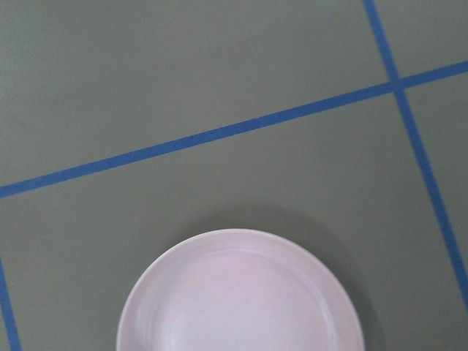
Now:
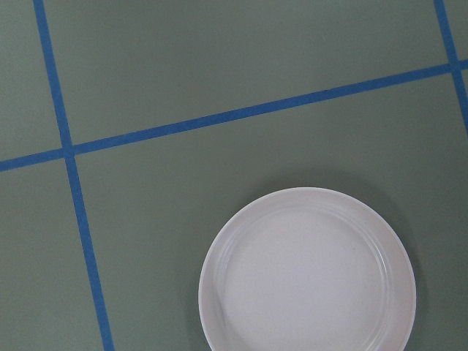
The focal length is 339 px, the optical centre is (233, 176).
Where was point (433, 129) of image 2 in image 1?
[376, 154]
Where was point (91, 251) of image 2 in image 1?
[10, 305]
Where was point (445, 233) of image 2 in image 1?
[397, 271]
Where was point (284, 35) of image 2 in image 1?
[208, 63]
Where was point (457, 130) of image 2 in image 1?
[403, 154]
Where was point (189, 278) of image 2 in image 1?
[114, 332]
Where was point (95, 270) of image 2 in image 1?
[14, 326]
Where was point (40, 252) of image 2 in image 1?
out of view
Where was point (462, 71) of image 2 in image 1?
[406, 90]
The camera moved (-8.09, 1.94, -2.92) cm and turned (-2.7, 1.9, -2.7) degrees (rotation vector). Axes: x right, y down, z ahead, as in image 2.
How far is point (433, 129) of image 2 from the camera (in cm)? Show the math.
Match in image 1: (376, 154)
Lens distortion: small
Without the rotation = (376, 154) rotated by (2.7, -1.9, 2.7) degrees = (365, 145)
Shift in x = 365 - 433 = -68 px
Pixels from centre = 365 - 233 = 132 px
Depth = (focal length * move right - pixels from centre * move ahead) / shift = (339 * (-8.09) - 132 * (-2.92)) / (-68) = (-2742.51 - (-385.44)) / (-68) = -2357.07 / (-68) = 34.7 cm
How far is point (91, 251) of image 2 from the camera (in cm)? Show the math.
Match in image 1: (10, 305)
Lens distortion: small
Without the rotation = (10, 305) rotated by (2.7, -1.9, 2.7) degrees = (-8, 279)
Shift in x = -8 - 91 = -99 px
Pixels from centre = -8 - 233 = -241 px
Depth = (focal length * move right - pixels from centre * move ahead) / shift = (339 * (-8.09) - (-241) * (-2.92)) / (-99) = (-2742.51 - 703.72) / (-99) = -3446.23 / (-99) = 34.8 cm
